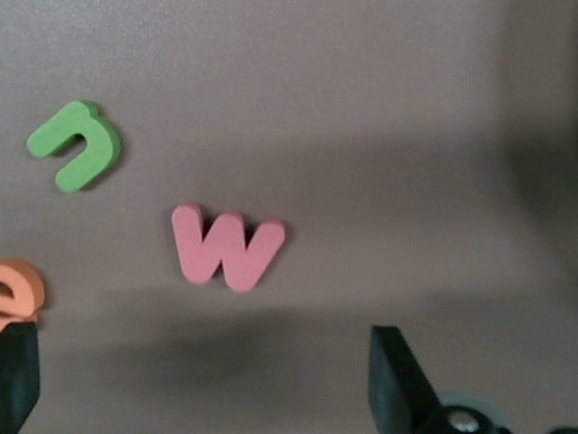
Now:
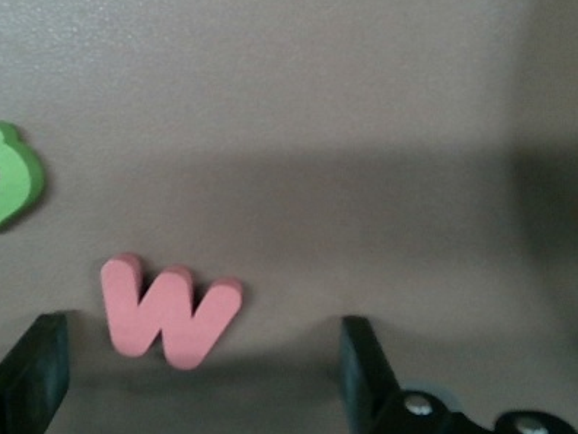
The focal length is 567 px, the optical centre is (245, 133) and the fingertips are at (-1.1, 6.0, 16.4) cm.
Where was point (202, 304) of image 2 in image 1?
[253, 239]
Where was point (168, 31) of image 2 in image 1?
[216, 21]
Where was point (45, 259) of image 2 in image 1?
[125, 209]
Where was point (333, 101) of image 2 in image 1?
[353, 72]
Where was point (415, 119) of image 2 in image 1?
[420, 86]
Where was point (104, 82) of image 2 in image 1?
[166, 64]
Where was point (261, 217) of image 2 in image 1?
[298, 169]
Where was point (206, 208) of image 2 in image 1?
[253, 163]
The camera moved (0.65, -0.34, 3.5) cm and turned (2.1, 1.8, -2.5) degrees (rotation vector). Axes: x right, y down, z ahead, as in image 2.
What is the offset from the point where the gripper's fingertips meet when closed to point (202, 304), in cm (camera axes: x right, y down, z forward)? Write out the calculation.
In image 1: (253, 239)
Lens distortion: small
Without the rotation = (253, 239) rotated by (-2.1, -1.8, 2.5) degrees = (230, 261)
Shift in y = 261 − 304 = -43 px
Pixels from centre = 261 − 133 = 128 px
Depth = (focal length × move down − pixels from centre × move ahead) ÷ shift = (567 × (-0.34) − 128 × 3.5) ÷ (-43) = (-192.78 − 448) ÷ (-43) = -640.78 ÷ (-43) = 14.9 cm
Right of the camera = (x − centre x) × depth ÷ focal length = (202 − 245) × 14.9 ÷ 567 = -1.1 cm
Down from the camera = (y − centre y) × depth ÷ focal length = (304 − 133) × 14.9 ÷ 567 = 4.5 cm
From the fingertips = (right, down, depth) − fingertips = (-1.1, 4.5, 14.9) − (-1.1, 6.0, 16.4) = (0.0, -1.5, -1.5) cm
Would the fingertips close on that exact spot? maybe
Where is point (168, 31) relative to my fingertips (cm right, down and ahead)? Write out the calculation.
In image 1: (216, 21)
Lens distortion: small
Without the rotation = (216, 21) rotated by (-2.1, -1.8, 2.5) degrees = (203, 41)
Shift in x = 203 − 168 = 35 px
Pixels from centre = 203 − 245 = -42 px
Depth = (focal length × move right − pixels from centre × move ahead) ÷ shift = (567 × 0.65 − (-42) × 3.5) ÷ 35 = (368.55 − (-147)) ÷ 35 = 515.55 ÷ 35 = 14.7 cm
Right of the camera = (x − centre x) × depth ÷ focal length = (168 − 245) × 14.7 ÷ 567 = -2.0 cm
Down from the camera = (y − centre y) × depth ÷ focal length = (31 − 133) × 14.7 ÷ 567 = -2.6 cm
From the fingertips = (right, down, depth) − fingertips = (-2.0, -2.6, 14.7) − (-1.1, 6.0, 16.4) = (-0.9, -8.6, -1.7) cm
Would the fingertips close on that exact spot? no
